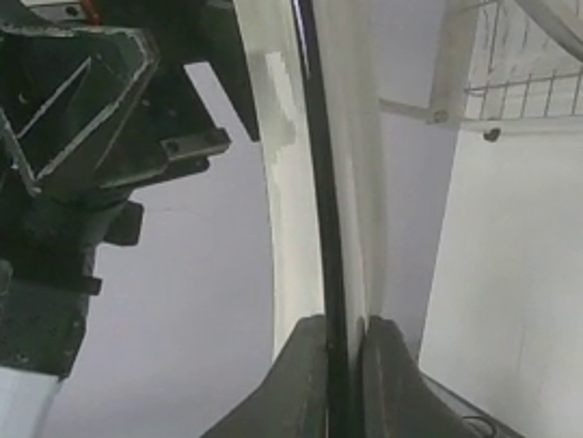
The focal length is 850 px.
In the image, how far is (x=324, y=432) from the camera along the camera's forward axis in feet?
0.293

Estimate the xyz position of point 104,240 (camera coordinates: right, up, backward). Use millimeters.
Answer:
(-101, -12, -467)

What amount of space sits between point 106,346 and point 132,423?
0.296 ft

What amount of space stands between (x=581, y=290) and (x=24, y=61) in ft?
1.506

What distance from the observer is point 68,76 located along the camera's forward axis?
321mm

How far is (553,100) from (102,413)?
563 millimetres

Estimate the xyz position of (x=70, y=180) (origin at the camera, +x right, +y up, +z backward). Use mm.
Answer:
(-86, 15, -336)

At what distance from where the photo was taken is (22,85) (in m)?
0.334

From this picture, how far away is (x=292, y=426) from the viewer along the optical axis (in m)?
0.089

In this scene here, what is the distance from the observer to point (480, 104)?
32.25 inches

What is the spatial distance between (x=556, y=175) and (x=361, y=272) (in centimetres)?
61.1

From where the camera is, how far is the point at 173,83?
38.2 cm

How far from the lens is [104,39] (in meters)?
0.306

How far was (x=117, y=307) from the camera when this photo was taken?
35.60 inches

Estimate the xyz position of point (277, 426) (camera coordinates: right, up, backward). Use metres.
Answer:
(-0.001, -0.022, -0.089)

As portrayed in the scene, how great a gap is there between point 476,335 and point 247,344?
0.268m

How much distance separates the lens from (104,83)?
30.8cm

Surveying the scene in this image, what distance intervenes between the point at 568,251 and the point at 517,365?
0.380 ft
